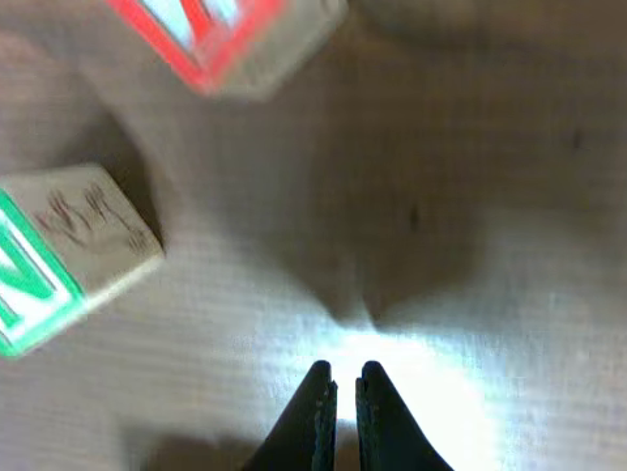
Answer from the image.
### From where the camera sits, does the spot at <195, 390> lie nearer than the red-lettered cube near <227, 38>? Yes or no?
No

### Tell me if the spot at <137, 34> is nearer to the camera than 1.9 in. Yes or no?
No

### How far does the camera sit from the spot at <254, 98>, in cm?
Around 10.0 cm

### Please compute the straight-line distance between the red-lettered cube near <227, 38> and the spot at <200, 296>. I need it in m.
Around 0.071 m

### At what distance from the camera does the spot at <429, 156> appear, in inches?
Around 3.7 in

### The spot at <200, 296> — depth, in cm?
Around 11.8 cm

